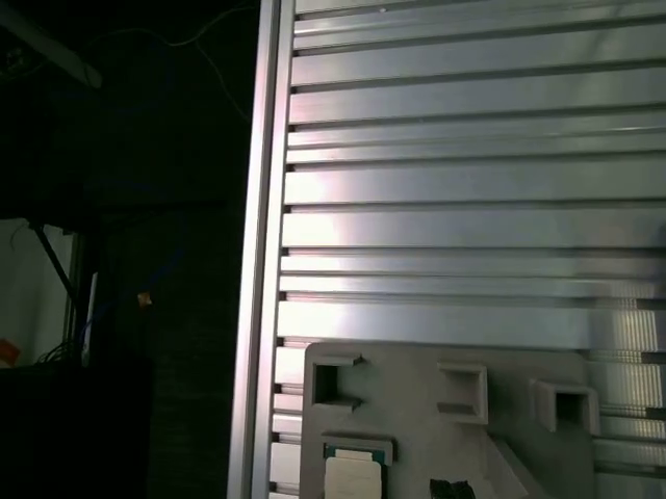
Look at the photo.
Operator: Need depth of the cpu near [354, 473] from the camera.
Robot: approximately 319 millimetres
Operator: If I'm looking through this camera, how far away is point [547, 278]?
Robot: approximately 332 millimetres
Operator: closer to camera: point [321, 148] or point [6, 232]?
Robot: point [321, 148]
